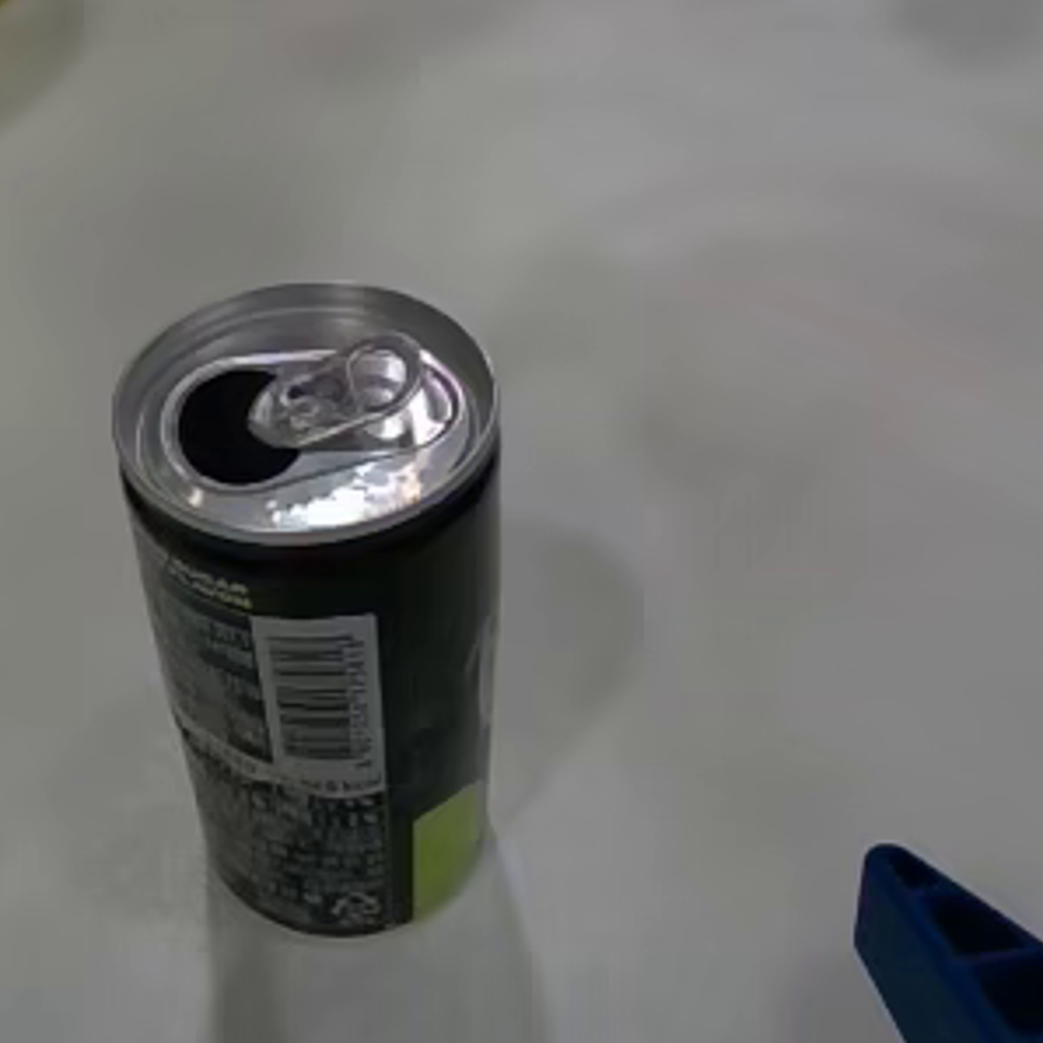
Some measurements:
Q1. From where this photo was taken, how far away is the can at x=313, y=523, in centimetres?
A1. 17.2cm

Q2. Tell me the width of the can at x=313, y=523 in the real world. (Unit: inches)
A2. 1.9in

